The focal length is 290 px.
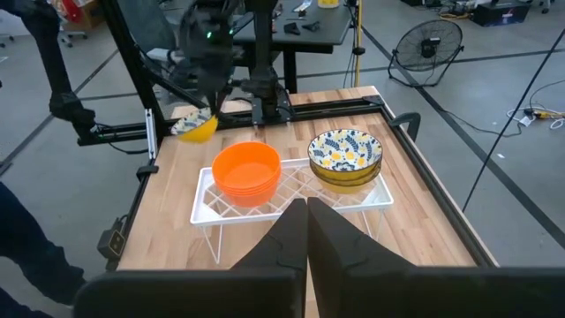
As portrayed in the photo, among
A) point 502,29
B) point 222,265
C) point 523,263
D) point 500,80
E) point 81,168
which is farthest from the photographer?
point 502,29

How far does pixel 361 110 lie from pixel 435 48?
7.088 ft

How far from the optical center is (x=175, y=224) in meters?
0.671

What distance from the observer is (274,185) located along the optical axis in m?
0.490

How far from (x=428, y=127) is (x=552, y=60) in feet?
6.274

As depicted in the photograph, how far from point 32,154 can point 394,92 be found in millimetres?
3195

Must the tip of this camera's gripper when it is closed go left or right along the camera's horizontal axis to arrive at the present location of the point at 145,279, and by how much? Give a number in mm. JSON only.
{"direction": "left", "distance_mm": 27}

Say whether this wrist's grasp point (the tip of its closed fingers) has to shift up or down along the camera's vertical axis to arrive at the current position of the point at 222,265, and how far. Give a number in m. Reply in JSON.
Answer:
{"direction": "down", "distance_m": 0.196}

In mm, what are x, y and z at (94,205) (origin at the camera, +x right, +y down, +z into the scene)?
(-1227, 292, 1862)

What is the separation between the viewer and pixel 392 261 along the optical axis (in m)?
0.062

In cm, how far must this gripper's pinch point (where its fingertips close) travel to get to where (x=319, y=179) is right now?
37.8

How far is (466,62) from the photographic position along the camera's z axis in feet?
9.943

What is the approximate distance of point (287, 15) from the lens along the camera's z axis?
1.336 metres

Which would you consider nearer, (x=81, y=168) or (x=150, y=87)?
(x=150, y=87)

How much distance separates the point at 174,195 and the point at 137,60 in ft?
1.249

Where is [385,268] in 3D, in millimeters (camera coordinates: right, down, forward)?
(22, 22, 59)

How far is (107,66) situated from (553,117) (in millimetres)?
4629

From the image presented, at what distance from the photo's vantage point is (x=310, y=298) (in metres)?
0.526

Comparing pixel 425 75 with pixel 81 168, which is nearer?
pixel 81 168

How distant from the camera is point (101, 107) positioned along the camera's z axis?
281.5 cm

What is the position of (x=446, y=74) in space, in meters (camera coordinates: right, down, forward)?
(1.661, -0.867, 2.860)

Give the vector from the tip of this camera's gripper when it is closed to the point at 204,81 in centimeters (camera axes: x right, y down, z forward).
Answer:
(-16.8, -18.1, 47.7)

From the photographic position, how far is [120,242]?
24.42 inches

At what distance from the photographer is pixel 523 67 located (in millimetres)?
2863

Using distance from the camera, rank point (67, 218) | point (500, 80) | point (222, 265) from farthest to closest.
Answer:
point (500, 80) → point (67, 218) → point (222, 265)

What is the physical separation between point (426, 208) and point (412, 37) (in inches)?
97.33

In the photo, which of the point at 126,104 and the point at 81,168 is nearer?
the point at 81,168
